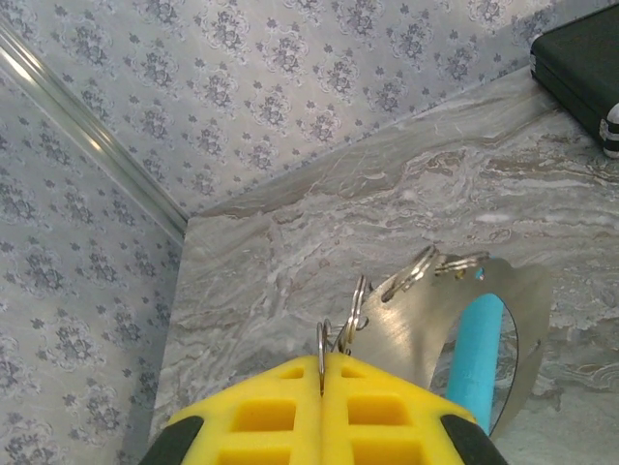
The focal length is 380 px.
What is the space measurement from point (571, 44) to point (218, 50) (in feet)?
1.47

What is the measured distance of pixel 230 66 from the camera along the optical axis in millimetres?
546

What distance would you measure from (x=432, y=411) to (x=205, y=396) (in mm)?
412

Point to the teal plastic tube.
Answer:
[476,354]

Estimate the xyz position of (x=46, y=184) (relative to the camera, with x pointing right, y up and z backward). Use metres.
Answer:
(-0.338, 0.061, -0.475)

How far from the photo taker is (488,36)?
555 mm

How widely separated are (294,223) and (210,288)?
15.0 centimetres

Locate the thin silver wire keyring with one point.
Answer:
[322, 337]

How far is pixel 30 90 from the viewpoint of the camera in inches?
19.68

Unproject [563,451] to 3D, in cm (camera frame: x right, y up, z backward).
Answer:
(17.4, -15.3, -26.3)

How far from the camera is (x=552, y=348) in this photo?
307 millimetres

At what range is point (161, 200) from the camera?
0.67 m

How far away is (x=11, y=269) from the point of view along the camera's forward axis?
0.39 meters

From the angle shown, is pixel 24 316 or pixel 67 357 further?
pixel 67 357

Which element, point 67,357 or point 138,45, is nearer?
point 67,357

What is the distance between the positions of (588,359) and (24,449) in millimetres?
487

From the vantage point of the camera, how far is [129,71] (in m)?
0.54

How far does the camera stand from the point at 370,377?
0.251 feet

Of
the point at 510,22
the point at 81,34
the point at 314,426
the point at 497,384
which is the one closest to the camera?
the point at 314,426
